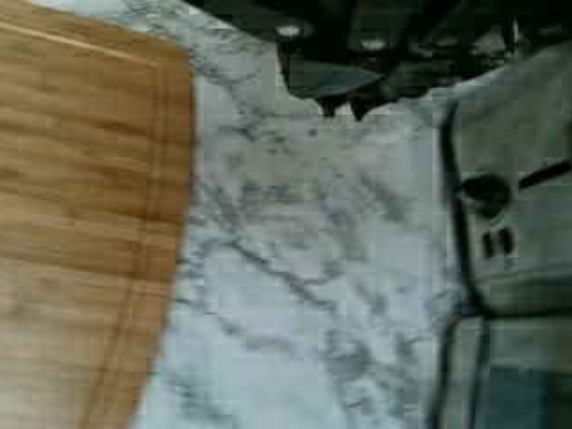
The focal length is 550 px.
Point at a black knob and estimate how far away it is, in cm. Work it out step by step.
Position in the image: (485, 193)
Endpoints: (472, 210), (500, 175)
Size in the image = √((500 − 472)² + (210 − 175)²) = 45 px
Actual size ≈ 3.0 cm
Depth = focal length × actual size / size in the image = 550 × 3.0 / 45 = 36.7 cm
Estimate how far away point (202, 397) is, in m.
0.34
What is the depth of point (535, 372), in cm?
30.4
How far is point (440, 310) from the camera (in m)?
0.40
